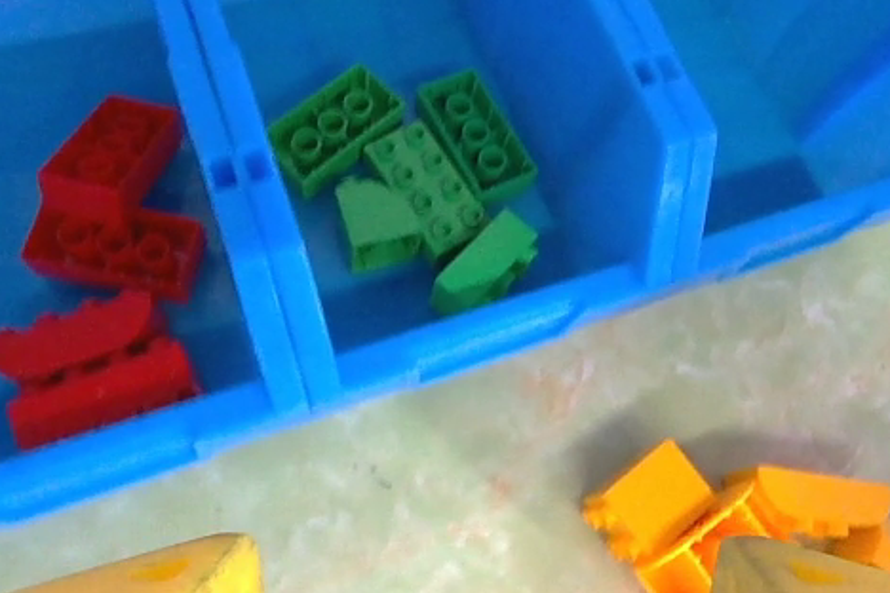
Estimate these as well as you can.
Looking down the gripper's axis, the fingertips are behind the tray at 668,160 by 19 cm.
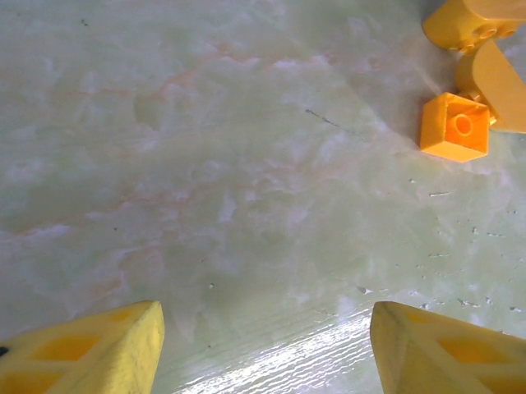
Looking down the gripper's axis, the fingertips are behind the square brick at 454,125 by 12 cm.
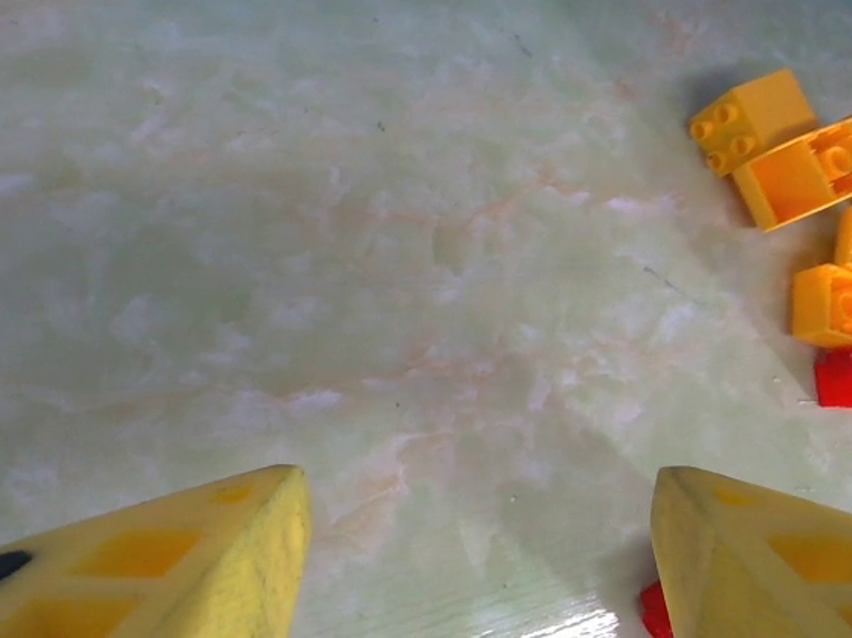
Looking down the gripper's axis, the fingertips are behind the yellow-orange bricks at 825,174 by 18 cm.
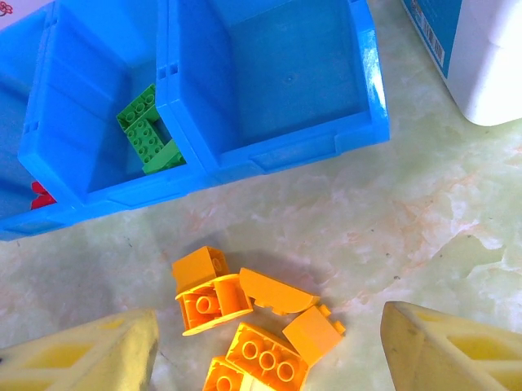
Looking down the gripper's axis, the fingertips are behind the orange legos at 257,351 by 10 cm.
